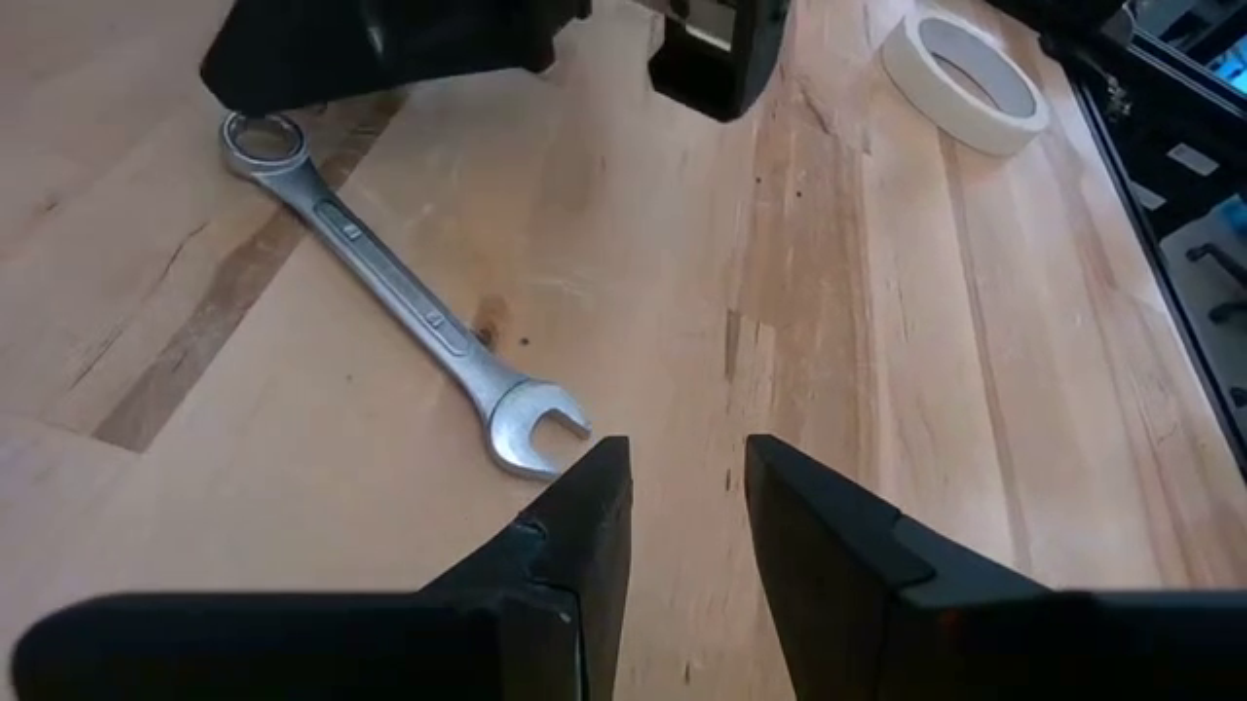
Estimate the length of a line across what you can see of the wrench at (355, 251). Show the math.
Physical size ≈ 11.4 cm
Edge pixels: (224, 120), (534, 430)
Size in pixels = √((534 − 224)² + (430 − 120)²) = 438 px
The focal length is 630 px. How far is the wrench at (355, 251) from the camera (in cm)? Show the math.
Distance = focal length × physical size ÷ size in pixels = 630 × 11.4 ÷ 438 = 16.4 cm
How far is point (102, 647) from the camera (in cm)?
3.6
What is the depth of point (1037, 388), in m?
0.244
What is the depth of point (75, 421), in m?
0.118
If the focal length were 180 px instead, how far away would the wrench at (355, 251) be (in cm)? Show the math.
Distance = focal length × physical size ÷ size in pixels = 180 × 11.4 ÷ 438 = 4.7 cm
